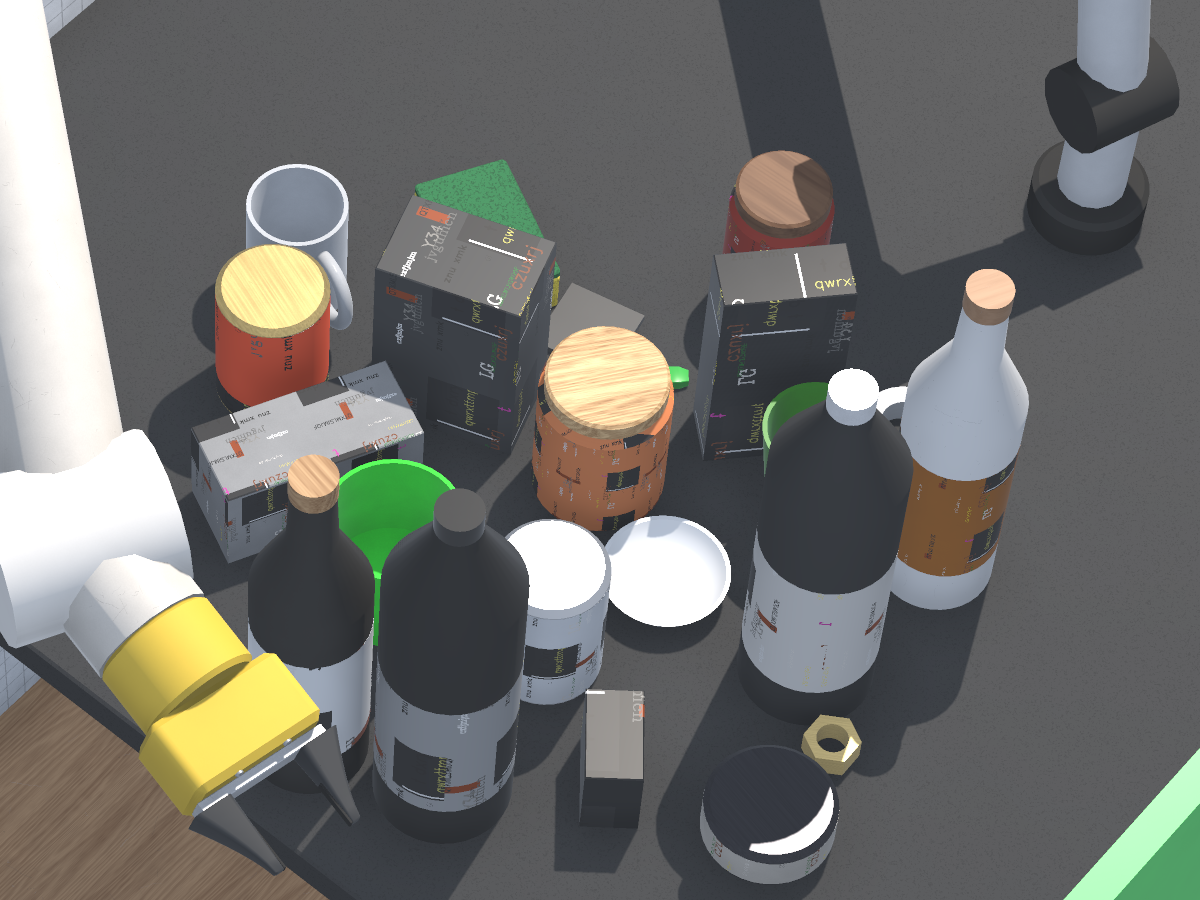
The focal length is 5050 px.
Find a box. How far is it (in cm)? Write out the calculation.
Location: (288, 431)
Opposite edges: (198, 503), (405, 399)
Span in the image = √((405 − 198)² + (503 − 399)²) = 232 px
Physical span ≈ 15.0 cm
Depth = focal length × physical span ÷ span in the image = 5050 × 15.0 ÷ 232 = 326.5 cm
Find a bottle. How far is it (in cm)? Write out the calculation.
Location: (317, 614)
Opposite edges: (248, 618), (373, 618)
Span in the image = 373 − 248 = 125 px
Physical span ≈ 7.5 cm
Depth = focal length × physical span ÷ span in the image = 5050 × 7.5 ÷ 125 = 303.0 cm
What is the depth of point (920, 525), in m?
3.188
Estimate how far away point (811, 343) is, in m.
3.219
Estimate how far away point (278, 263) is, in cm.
324.8
